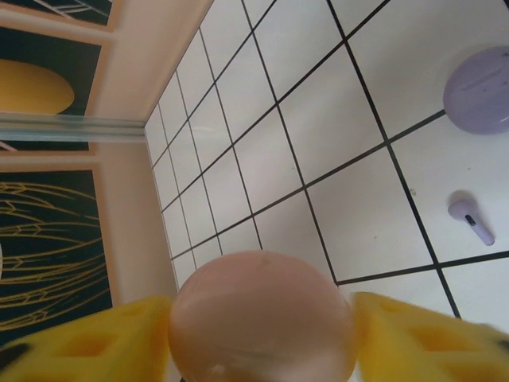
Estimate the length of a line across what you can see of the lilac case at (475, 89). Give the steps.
Physical size ≈ 4.6 cm
Edge pixels: (475, 54), (475, 134)
Apparent size = 134 − 54 = 80 px
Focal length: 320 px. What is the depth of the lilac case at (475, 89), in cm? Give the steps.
Distance from the camera = focal length × physical size / apparent size = 320 × 4.6 / 80 = 18.4 cm
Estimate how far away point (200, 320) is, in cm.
8.2
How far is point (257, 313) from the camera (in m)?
0.081
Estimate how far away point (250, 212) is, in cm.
40.6
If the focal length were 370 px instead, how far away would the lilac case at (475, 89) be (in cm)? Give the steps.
Distance from the camera = focal length × physical size / apparent size = 370 × 4.6 / 80 = 21.3 cm
